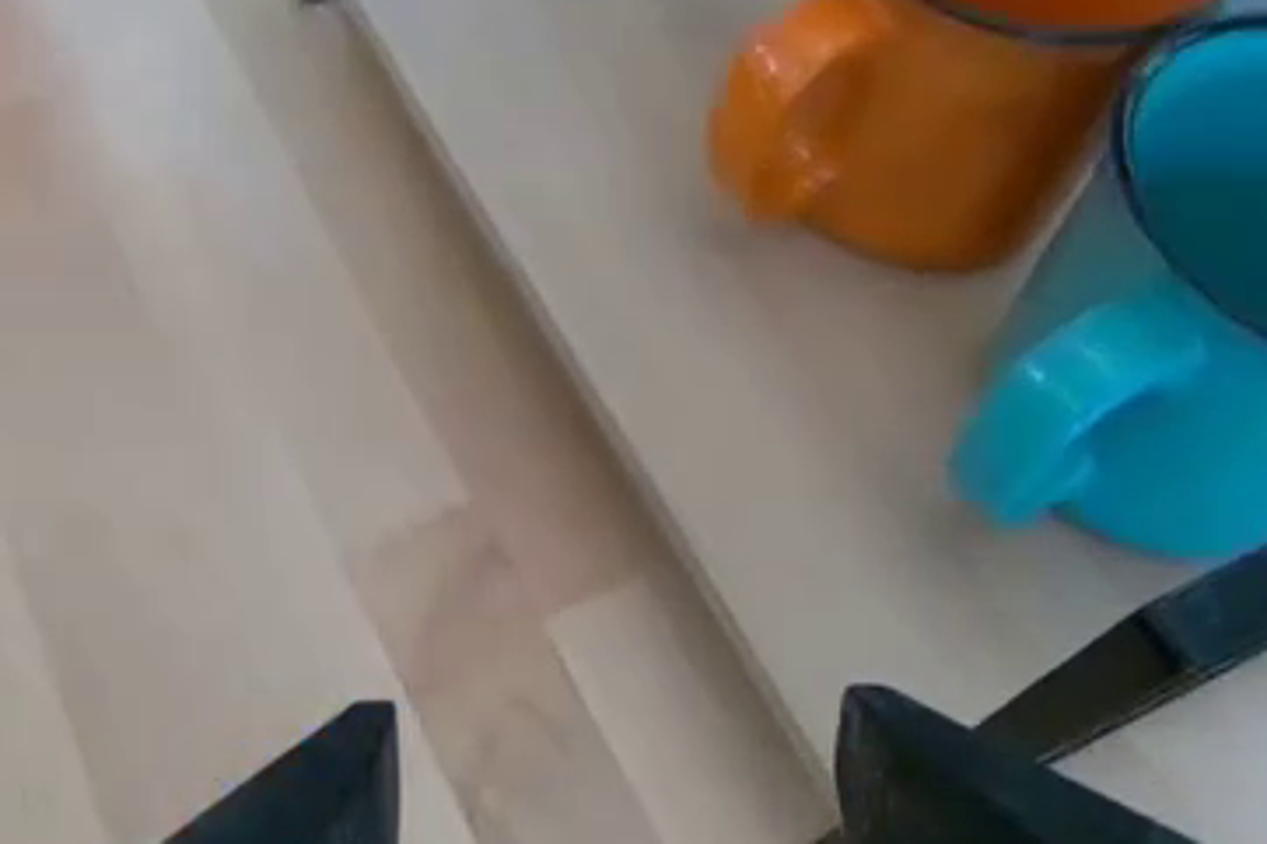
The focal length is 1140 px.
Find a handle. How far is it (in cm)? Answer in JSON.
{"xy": [803, 57], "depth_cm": 29.6}
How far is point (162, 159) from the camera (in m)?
0.43
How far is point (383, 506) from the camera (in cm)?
36.9
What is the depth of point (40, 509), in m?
0.36
